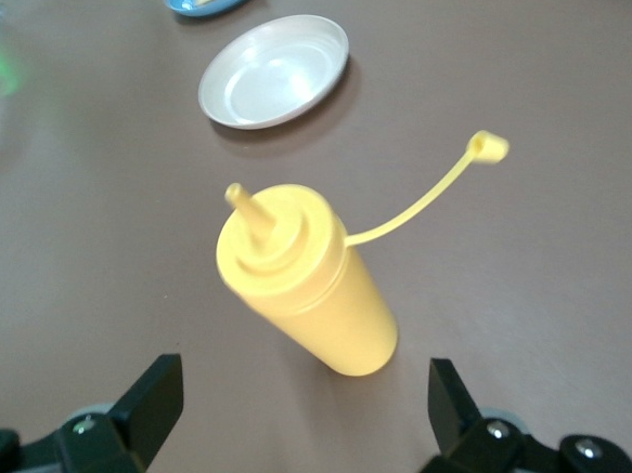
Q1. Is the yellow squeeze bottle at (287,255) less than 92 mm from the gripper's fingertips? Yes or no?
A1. yes

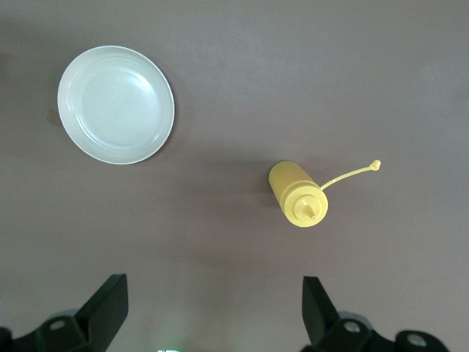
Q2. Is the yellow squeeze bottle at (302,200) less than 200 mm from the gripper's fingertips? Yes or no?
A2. no

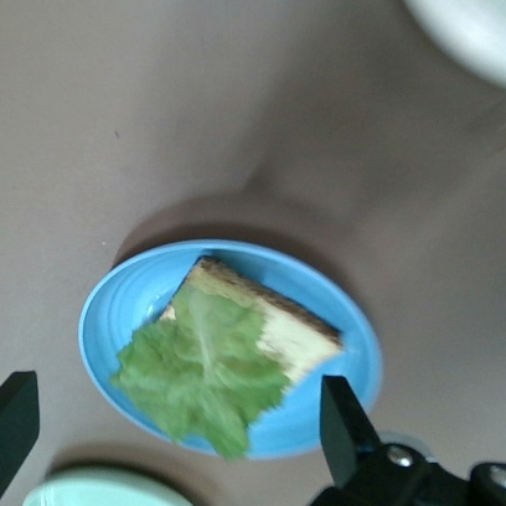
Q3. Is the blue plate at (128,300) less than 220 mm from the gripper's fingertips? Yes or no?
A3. yes

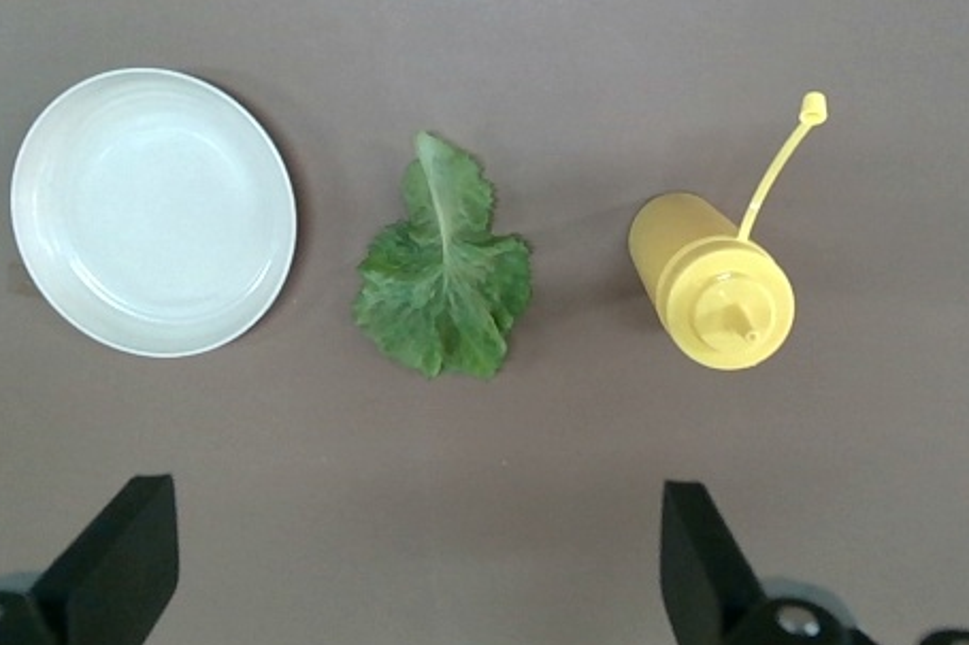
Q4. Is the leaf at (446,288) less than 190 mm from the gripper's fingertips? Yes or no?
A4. no

